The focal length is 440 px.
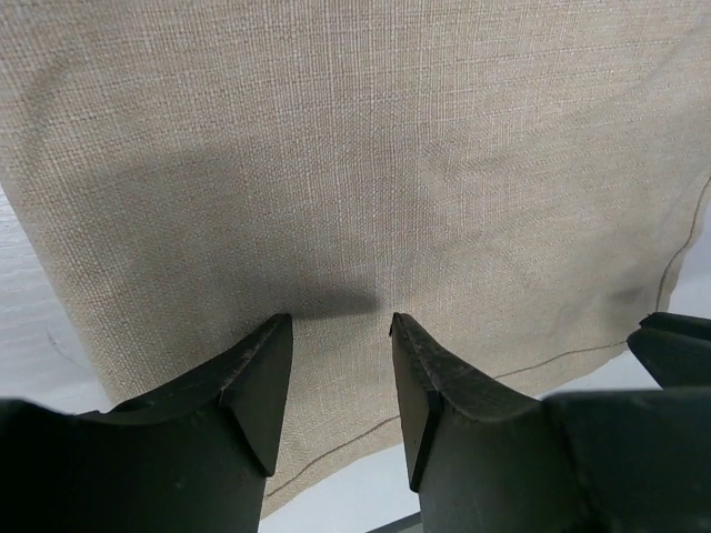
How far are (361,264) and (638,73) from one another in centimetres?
11.5

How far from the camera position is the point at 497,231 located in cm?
16.1

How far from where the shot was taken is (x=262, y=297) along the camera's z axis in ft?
0.454

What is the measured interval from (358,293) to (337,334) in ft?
0.060

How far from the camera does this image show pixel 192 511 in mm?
66

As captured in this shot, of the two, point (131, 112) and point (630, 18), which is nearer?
point (131, 112)

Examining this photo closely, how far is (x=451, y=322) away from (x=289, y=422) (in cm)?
7.7

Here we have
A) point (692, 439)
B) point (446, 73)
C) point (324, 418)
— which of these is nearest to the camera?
point (692, 439)

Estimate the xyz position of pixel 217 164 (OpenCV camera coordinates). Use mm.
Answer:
(-37, -28, 112)

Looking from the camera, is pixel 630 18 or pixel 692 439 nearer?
pixel 692 439

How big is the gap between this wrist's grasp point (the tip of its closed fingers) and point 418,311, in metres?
0.035

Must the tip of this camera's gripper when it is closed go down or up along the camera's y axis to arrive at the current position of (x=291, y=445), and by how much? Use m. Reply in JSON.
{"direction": "down", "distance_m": 0.057}

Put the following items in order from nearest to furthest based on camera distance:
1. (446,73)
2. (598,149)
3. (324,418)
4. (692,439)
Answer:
(692,439)
(446,73)
(598,149)
(324,418)

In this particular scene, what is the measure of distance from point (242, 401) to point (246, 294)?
0.056 m

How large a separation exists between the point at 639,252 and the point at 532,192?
0.087 meters

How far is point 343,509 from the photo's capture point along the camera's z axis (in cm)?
23.4

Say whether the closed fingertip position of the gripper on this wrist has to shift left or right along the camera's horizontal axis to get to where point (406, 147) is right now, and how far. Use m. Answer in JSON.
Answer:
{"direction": "right", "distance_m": 0.020}

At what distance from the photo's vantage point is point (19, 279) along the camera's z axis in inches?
4.36

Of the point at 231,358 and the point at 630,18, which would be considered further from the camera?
the point at 630,18

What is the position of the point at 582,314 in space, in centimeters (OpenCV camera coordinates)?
(11.2, 2.1, 21.5)

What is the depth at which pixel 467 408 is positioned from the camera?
68 millimetres

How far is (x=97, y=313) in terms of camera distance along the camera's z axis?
122 mm

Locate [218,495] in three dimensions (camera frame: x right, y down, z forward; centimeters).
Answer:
(-2.4, 3.8, 7.3)

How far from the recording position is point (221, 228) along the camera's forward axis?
121 millimetres

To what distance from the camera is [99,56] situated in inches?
3.62

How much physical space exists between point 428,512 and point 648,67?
15.9 centimetres

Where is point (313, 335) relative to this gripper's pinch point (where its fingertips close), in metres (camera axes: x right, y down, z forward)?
(-0.010, 0.006, 0.005)
